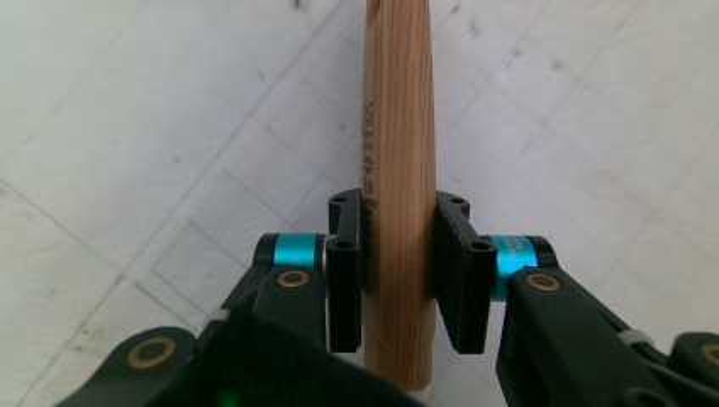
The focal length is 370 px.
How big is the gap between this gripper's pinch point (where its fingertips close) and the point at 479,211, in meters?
0.030

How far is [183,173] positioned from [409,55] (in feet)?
0.264

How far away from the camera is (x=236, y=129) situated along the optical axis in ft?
0.388

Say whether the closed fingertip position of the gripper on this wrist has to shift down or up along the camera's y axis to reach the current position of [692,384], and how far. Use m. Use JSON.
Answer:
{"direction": "down", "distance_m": 0.016}

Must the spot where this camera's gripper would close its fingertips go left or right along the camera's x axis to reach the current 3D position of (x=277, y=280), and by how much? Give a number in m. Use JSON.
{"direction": "left", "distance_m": 0.025}

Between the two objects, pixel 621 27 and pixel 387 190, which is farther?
pixel 621 27

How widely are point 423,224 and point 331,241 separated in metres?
0.021

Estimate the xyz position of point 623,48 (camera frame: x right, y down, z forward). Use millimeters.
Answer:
(89, -52, 123)

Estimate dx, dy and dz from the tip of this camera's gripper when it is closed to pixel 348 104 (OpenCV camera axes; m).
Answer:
(-0.014, -0.039, 0.007)

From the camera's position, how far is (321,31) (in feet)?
0.392

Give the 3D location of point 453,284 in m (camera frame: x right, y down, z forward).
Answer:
(0.020, 0.017, 0.075)

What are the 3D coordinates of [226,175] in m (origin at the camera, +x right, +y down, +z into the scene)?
(-0.042, -0.009, 0.118)

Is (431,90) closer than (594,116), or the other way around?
(431,90)

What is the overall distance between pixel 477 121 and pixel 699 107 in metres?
0.076

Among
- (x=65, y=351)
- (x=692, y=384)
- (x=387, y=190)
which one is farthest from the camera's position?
(x=65, y=351)

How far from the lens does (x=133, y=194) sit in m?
0.117

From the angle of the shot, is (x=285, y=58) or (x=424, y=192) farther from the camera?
(x=285, y=58)

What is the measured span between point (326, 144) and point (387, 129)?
4.3cm

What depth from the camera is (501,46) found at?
0.398ft

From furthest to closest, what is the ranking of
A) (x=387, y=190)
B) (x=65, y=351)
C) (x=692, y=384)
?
(x=65, y=351) → (x=387, y=190) → (x=692, y=384)

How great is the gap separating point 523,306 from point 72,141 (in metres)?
0.137

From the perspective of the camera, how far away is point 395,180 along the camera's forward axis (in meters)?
0.079

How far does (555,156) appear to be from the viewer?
121mm

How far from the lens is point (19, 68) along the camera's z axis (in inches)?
4.59

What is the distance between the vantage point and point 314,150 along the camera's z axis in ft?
0.390

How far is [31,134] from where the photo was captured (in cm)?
11.6

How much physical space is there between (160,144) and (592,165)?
0.142 metres
